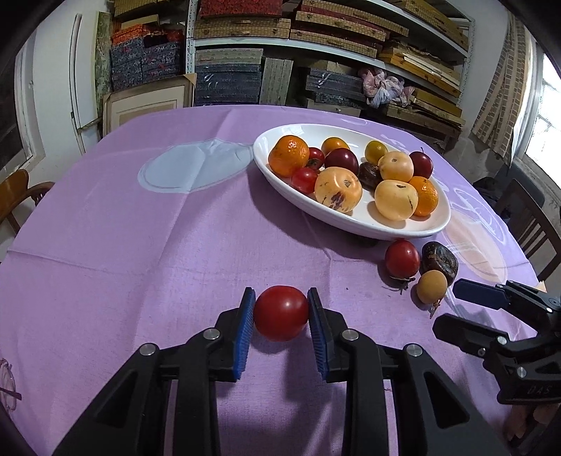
<question>What distance separates the surface at column 326, row 172 from the surface at column 412, row 401 (mm)?</question>
<answer>179 millimeters</answer>
<question>Can you tell me which is farther away, the surface at column 335, row 122 or the surface at column 326, row 172?</question>
<answer>The surface at column 335, row 122</answer>
<question>does the surface at column 187, row 223 sit further than 400 millimeters away from the lens
Return a boolean.</question>
<answer>False</answer>
